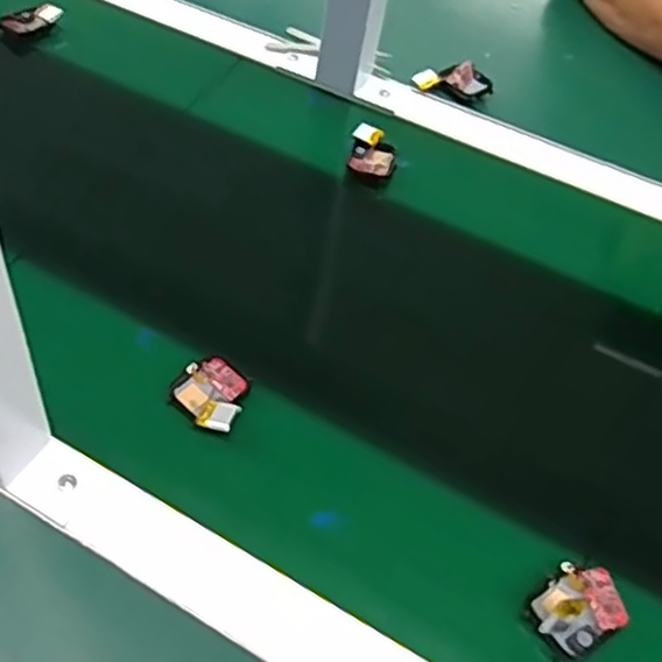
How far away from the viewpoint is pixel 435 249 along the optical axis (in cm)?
93.7

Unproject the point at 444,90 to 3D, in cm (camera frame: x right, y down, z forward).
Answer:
(10.2, -21.9, 69.9)

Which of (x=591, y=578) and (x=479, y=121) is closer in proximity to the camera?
(x=591, y=578)

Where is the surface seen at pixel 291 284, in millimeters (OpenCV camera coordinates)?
(-48, -57, 931)

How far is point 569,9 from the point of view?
0.83m

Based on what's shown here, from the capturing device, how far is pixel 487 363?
0.97 m

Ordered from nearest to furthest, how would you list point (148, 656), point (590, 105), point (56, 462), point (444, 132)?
1. point (148, 656)
2. point (56, 462)
3. point (444, 132)
4. point (590, 105)

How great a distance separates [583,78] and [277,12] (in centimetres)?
30.9

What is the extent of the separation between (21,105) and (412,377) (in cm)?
54.7

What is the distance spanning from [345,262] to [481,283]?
6.56 inches

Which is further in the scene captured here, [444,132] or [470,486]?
[470,486]

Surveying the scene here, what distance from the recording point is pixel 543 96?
2.358 feet

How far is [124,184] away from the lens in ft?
2.65

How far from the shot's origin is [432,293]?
3.124 ft

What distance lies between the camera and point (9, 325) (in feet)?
1.14

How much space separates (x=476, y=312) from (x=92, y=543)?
2.092 feet

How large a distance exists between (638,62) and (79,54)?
54.5 centimetres

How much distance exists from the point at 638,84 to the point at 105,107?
520 mm

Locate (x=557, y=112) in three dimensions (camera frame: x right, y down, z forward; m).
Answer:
(0.203, -0.198, 0.706)

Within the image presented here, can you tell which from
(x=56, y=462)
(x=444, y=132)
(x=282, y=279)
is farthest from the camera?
(x=282, y=279)

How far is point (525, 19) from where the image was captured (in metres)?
0.81

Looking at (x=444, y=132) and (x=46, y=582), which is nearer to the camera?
(x=46, y=582)

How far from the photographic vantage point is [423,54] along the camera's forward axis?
71.6 centimetres
